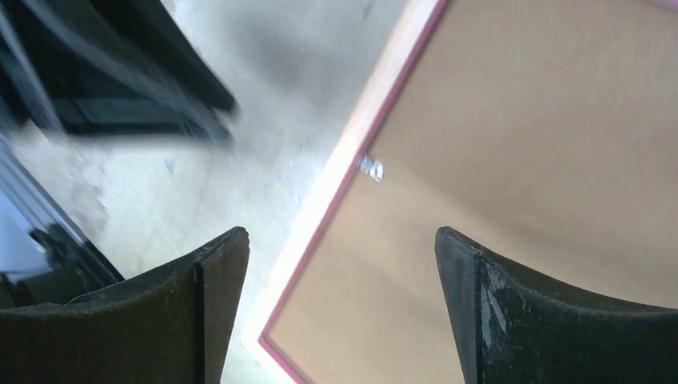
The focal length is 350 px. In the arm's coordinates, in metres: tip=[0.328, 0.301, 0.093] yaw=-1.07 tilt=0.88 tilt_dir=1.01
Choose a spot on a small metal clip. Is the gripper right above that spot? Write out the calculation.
Small metal clip: at (370, 166)
Where the gripper would land: (407, 204)
Offset right in the picture ≈ -0.025 m
Offset up in the picture ≈ 0.024 m
Picture right, in the arm's axes = (cos(yaw), sin(yaw)) = (cos(-1.07), sin(-1.07)) = (0.480, -0.877)
Picture up, in the arm's axes = (-sin(yaw), cos(yaw)) = (0.877, 0.480)
Move = offset right × picture right + offset up × picture up = -0.025 × (0.480, -0.877) + 0.024 × (0.877, 0.480) = (0.009, 0.033) m
Target = tip + move = (0.328, 0.301) + (0.009, 0.033) = (0.337, 0.334) m
Distance to move = √(0.009² + 0.033²) = 0.034 m
Lined up (within 0.02 m)? 0.034 ≥ 0.02, so no
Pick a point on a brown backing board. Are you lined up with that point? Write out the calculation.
Brown backing board: at (526, 142)
Where the gripper would land: (407, 204)
Offset right in the picture ≈ 0.065 m
Offset up in the picture ≈ 0.039 m
Picture right, in the arm's axes = (cos(yaw), sin(yaw)) = (cos(-1.07), sin(-1.07)) = (0.480, -0.877)
Picture up, in the arm's axes = (-sin(yaw), cos(yaw)) = (0.877, 0.480)
Move = offset right × picture right + offset up × picture up = 0.065 × (0.480, -0.877) + 0.039 × (0.877, 0.480) = (0.065, -0.038) m
Target = tip + move = (0.328, 0.301) + (0.065, -0.038) = (0.393, 0.263) m
Distance to move = √(0.065² + (-0.038)²) = 0.075 m
Lined up (within 0.02 m)? 0.075 ≥ 0.02, so no
